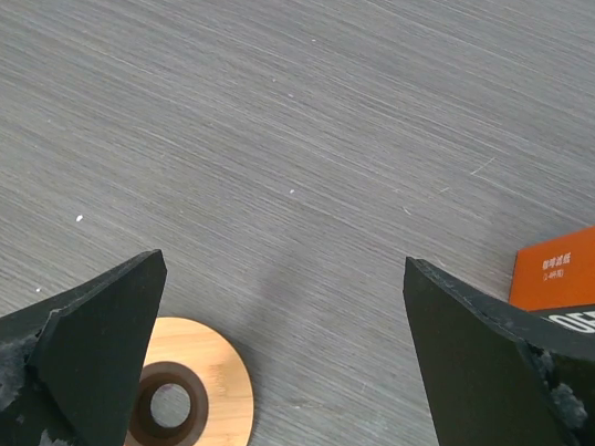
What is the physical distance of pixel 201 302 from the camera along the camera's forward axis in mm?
331

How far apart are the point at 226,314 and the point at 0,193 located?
21.2 cm

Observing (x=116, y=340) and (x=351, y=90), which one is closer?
(x=116, y=340)

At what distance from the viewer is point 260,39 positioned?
1.314 ft

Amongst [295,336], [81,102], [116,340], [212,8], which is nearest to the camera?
[116,340]

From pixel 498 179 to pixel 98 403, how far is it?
0.356 metres

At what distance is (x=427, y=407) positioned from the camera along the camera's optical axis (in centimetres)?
31.7

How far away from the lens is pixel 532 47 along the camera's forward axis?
41.3 cm

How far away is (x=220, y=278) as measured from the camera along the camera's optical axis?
1.104ft

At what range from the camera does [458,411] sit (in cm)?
10.4

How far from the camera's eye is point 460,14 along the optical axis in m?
0.420

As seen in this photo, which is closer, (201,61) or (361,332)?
(361,332)

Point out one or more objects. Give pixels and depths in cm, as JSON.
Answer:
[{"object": "orange printed packet", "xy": [576, 269], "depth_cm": 26.3}]

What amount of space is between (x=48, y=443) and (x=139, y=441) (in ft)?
0.759

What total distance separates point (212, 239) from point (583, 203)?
12.32 inches

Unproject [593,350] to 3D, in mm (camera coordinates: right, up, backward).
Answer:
(49, -21, -72)

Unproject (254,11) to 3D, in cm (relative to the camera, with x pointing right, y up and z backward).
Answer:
(-4.1, 20.3, -40.9)

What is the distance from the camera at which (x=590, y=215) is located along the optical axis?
366 millimetres
